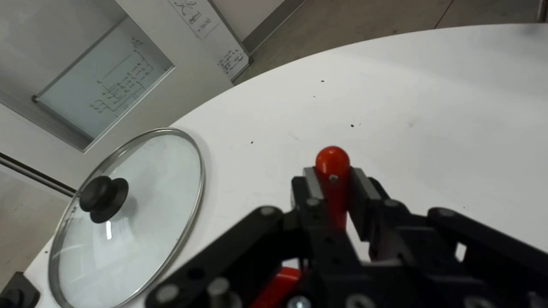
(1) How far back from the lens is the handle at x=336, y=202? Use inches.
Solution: 6.2 inches
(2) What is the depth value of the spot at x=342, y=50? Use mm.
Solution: 383 millimetres
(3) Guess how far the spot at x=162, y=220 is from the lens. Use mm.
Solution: 367 millimetres
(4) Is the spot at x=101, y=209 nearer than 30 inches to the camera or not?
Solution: yes
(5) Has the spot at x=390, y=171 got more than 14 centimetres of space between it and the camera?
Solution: yes
